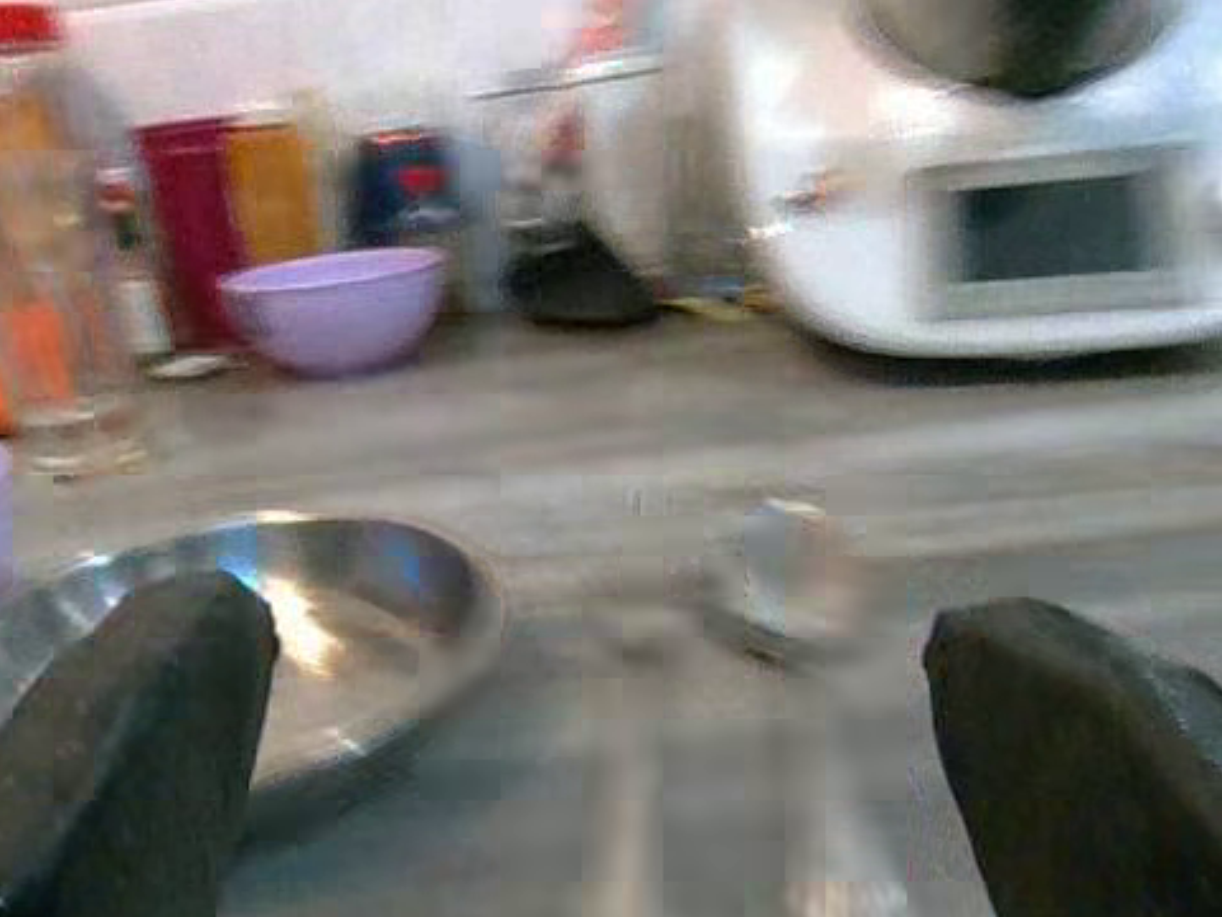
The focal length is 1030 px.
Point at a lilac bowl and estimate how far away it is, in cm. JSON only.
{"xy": [329, 316], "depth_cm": 62.3}
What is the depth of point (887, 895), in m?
0.199
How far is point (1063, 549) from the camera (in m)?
0.324
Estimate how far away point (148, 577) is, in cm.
31.9
